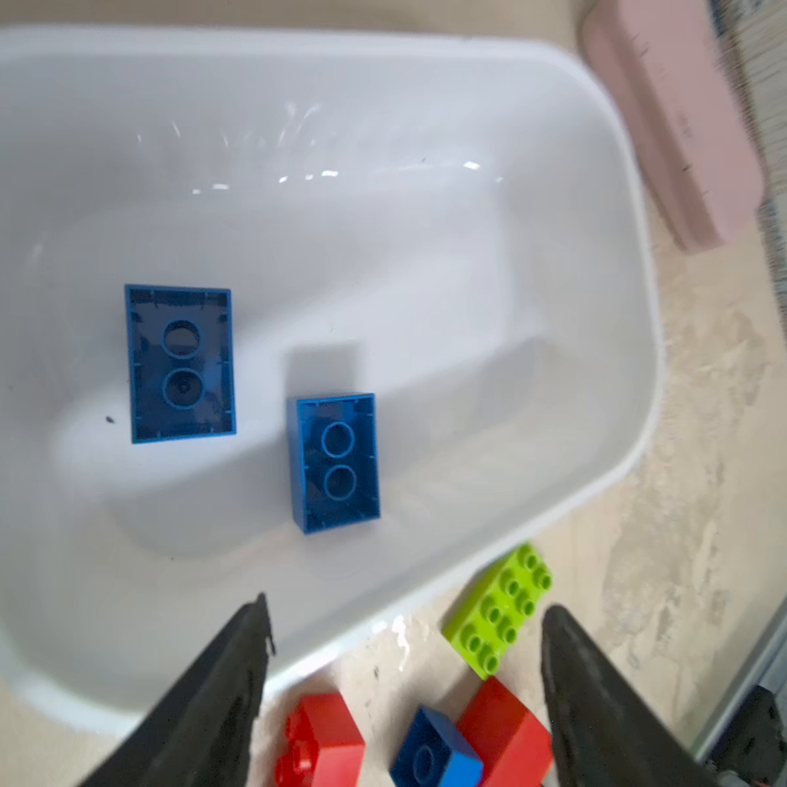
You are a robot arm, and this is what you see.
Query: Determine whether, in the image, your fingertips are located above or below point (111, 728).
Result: above
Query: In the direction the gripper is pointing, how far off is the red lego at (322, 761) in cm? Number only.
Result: 3.1
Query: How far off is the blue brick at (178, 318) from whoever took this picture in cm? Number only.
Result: 15.7
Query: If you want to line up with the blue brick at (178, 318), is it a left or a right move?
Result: left
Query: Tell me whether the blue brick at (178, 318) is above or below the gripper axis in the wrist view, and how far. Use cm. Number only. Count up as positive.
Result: 3.6
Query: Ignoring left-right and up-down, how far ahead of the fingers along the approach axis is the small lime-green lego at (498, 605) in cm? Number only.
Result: 9.4
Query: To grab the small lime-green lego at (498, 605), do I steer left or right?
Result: right
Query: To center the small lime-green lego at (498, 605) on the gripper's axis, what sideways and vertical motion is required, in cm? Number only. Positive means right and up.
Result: 4.5, -11.3
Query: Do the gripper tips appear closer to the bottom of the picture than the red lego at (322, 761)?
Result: no
